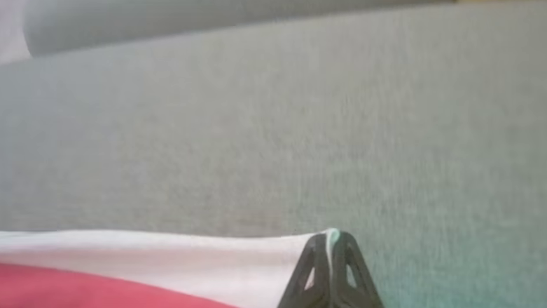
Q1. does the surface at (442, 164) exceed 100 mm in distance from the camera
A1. yes

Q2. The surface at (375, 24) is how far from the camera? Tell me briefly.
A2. Roughly 223 mm.

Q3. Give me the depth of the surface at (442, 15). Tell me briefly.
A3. Roughly 214 mm from the viewpoint.

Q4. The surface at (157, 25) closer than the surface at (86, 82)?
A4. no

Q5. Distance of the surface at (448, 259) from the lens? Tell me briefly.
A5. 112 mm or so.

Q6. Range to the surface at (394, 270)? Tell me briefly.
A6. Around 115 mm.

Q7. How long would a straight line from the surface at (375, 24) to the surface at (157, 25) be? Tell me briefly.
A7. I'd say 300 mm.

